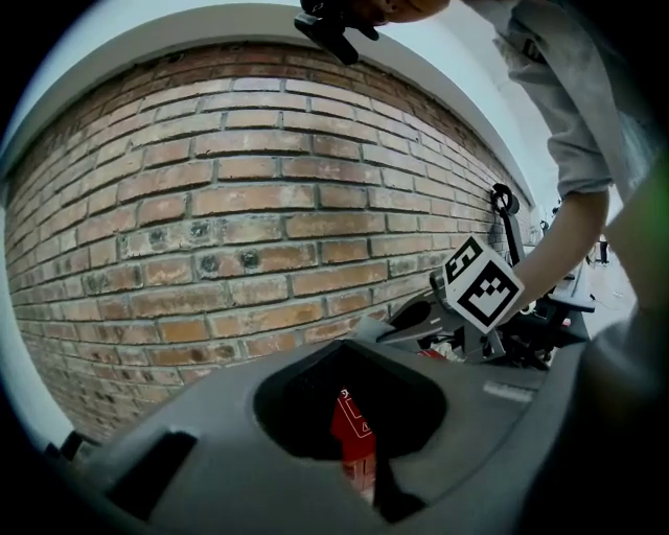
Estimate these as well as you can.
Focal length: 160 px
<question>Compare the depth of the surface at 290,187 and the surface at 395,367; which is closer to the camera?</question>
<answer>the surface at 395,367</answer>
<question>Compare the depth of the surface at 458,295 and the surface at 335,231; which is closer to the camera?</question>
<answer>the surface at 458,295</answer>
<question>Compare the depth of the surface at 350,256 and the surface at 416,166; which is closer to the camera?</question>
<answer>the surface at 350,256</answer>
<question>Determine whether the surface at 326,190 is located at a distance greater than 400 mm from the camera. Write 1 for yes and 0 for no.</question>
<answer>0</answer>
<question>Distance, the surface at 395,367 to the surface at 350,256 in millimeters? Roughly is fine.</question>
<answer>292 mm</answer>
<question>How far apart are the surface at 326,190 and the surface at 416,166 in real space, point to point in millimeters? Roughly is fine.</question>
<answer>312 mm</answer>
